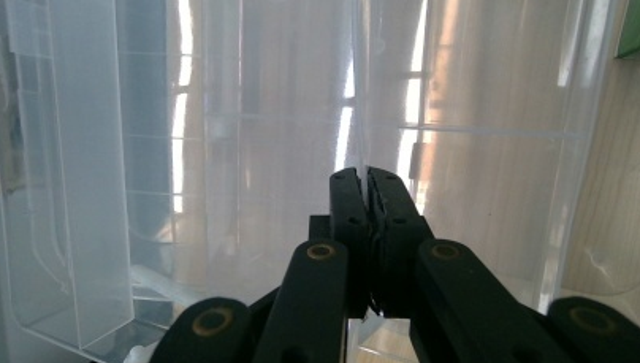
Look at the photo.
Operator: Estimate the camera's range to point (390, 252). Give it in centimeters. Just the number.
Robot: 7.9
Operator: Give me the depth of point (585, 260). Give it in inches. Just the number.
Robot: 9.5
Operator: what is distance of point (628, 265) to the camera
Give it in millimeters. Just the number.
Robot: 232
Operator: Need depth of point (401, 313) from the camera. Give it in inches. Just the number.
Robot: 3.2
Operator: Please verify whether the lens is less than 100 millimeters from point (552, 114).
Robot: No
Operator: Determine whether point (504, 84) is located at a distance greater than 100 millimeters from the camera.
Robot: Yes
